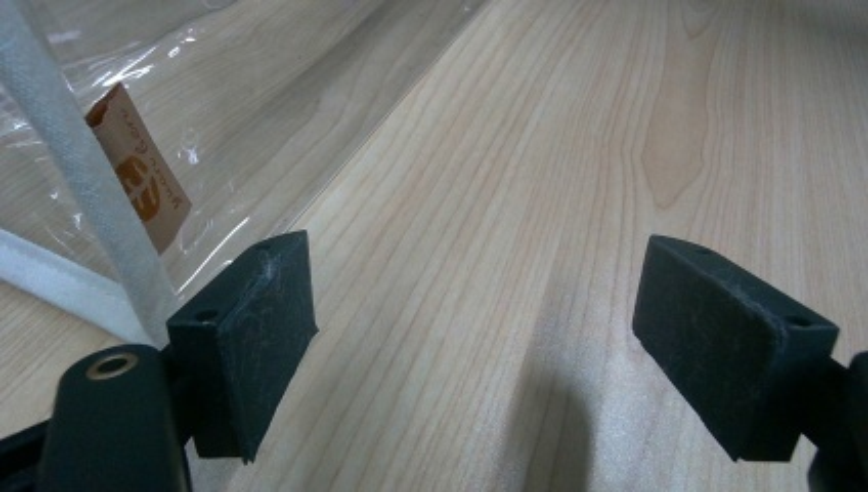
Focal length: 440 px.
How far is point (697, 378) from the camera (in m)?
0.07
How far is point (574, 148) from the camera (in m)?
0.17
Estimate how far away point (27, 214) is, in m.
0.13
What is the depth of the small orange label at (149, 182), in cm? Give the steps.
Real size ~ 3.0 cm
Edges: (103, 96), (177, 233)
Apparent size = sqrt((177 - 103)**2 + (233 - 96)**2) = 156 px
Distance from the camera = focal length * real size / apparent size = 440 * 3.0 / 156 = 8.5 cm
